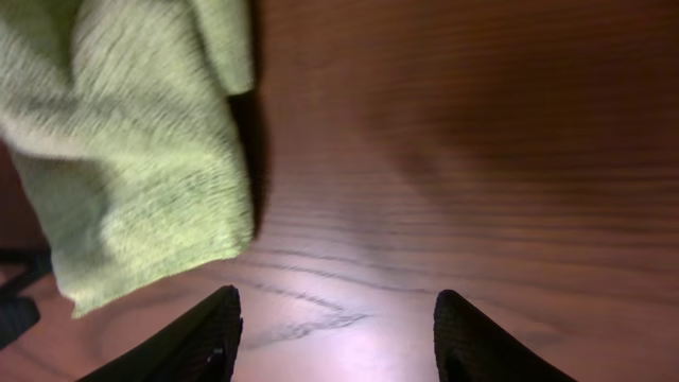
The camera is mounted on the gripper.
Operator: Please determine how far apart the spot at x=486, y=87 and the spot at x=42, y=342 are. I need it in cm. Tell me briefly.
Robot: Measured point to point, the spot at x=486, y=87 and the spot at x=42, y=342 are 33.4 centimetres apart.
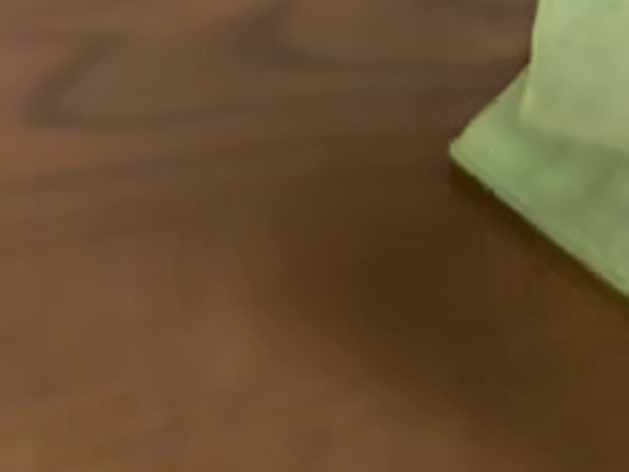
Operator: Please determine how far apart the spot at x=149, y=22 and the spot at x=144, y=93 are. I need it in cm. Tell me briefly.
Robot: Measured point to point, the spot at x=149, y=22 and the spot at x=144, y=93 are 3.5 centimetres apart.
